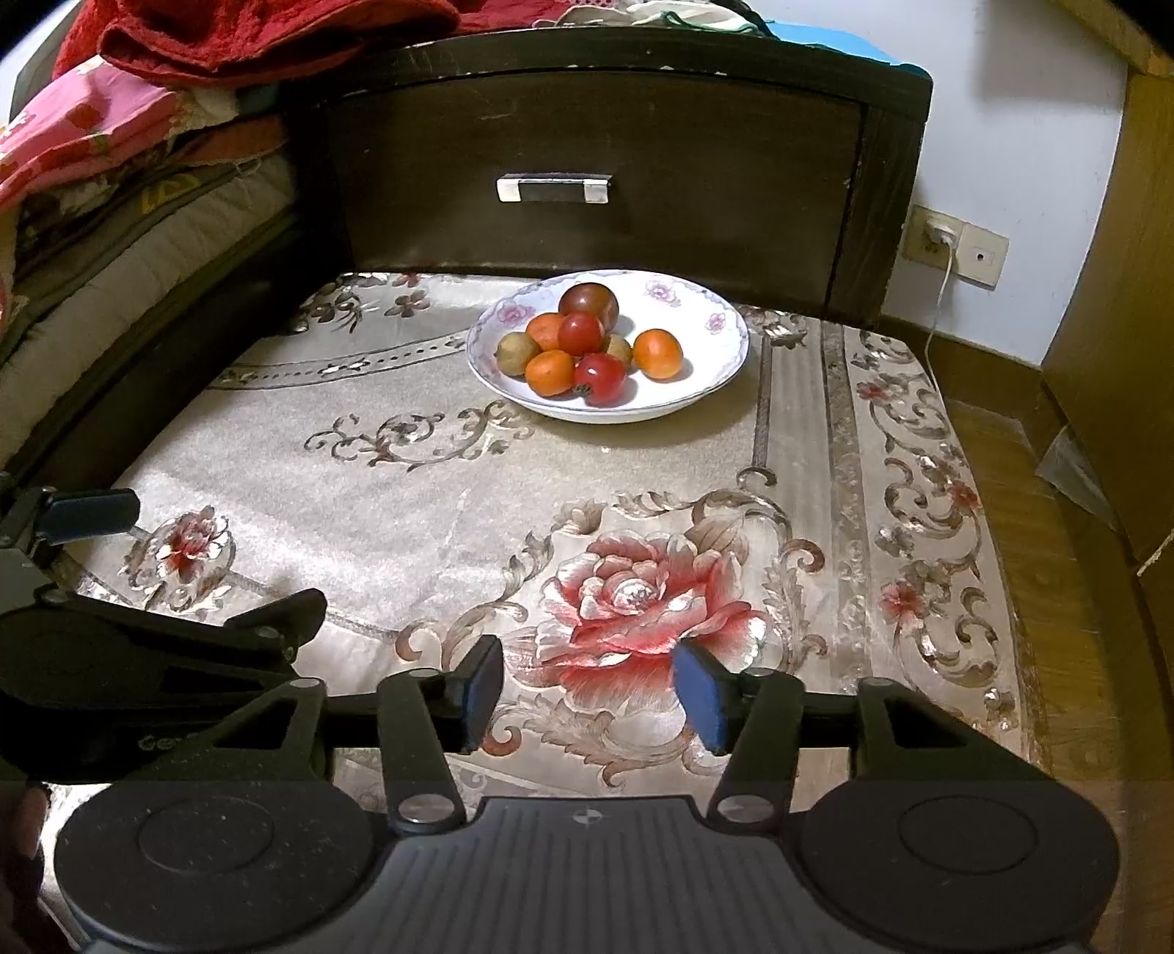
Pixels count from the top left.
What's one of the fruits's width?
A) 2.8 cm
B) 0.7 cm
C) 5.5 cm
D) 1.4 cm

A) 2.8 cm

